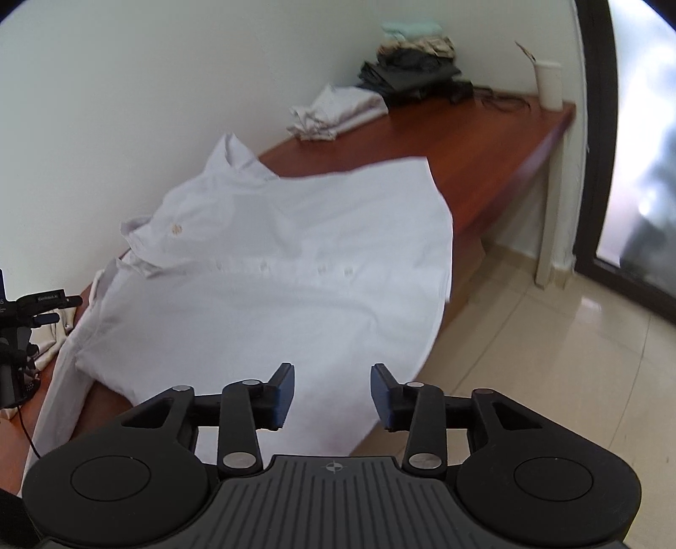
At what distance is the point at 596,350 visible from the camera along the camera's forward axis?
2.743 feet

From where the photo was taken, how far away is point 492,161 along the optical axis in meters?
0.47

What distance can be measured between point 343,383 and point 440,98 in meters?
0.88

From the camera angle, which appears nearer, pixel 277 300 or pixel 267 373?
pixel 267 373

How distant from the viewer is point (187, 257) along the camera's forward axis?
52.8 centimetres

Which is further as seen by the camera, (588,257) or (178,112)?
(588,257)

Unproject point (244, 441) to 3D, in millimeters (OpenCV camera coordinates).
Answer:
(-20, 34, 65)

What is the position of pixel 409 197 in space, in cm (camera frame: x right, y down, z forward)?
(10.6, -13.5, 43.0)

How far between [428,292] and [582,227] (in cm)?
104.5

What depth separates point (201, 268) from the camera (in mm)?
484

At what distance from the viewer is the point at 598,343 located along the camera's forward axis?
0.85 meters

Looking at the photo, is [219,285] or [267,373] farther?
[219,285]

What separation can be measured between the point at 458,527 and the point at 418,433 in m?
0.03

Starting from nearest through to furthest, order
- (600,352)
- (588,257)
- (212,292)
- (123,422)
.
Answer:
(123,422) → (212,292) → (600,352) → (588,257)

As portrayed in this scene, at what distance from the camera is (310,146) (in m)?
0.76

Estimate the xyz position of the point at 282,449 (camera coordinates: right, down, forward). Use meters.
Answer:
(-0.045, 0.136, 0.251)

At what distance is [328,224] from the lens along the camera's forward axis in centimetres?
45.2

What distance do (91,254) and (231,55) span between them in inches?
26.11

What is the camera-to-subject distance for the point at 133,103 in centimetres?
57.8

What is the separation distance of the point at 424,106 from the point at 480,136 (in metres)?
0.30

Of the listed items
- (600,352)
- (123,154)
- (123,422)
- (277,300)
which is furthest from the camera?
(600,352)

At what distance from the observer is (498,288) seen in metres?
1.17

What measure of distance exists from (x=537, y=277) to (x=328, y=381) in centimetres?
115.0
